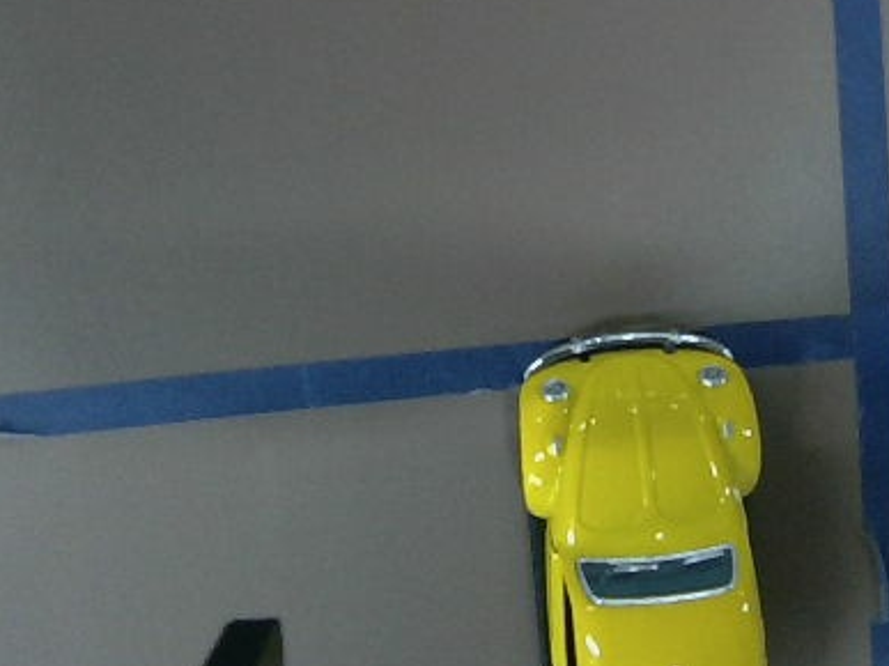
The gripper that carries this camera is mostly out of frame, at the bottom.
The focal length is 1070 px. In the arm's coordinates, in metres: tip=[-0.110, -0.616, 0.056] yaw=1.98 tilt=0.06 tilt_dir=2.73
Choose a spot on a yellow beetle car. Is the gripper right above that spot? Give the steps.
Yellow beetle car: pixel (637, 421)
Spot straight below the gripper: (583, 576)
Gap right in the image ≈ 0.010 m
Gap up in the image ≈ 0.026 m
Image right, in the arm's axes = (cos(yaw), sin(yaw)) = (cos(1.98), sin(1.98)) = (-0.398, 0.917)
Image up, in the arm's axes = (-sin(yaw), cos(yaw)) = (-0.917, -0.398)
Move = gap right * image right + gap up * image up = 0.010 * (-0.398, 0.917) + 0.026 * (-0.917, -0.398) = (-0.028, -0.001) m
Goal = tip + move = (-0.110, -0.616) + (-0.028, -0.001) = (-0.138, -0.617) m
Distance to move = sqrt((-0.028)^2 + (-0.001)^2) = 0.028 m
Lined up (within 0.02 m)? 0.028 >= 0.02, so no
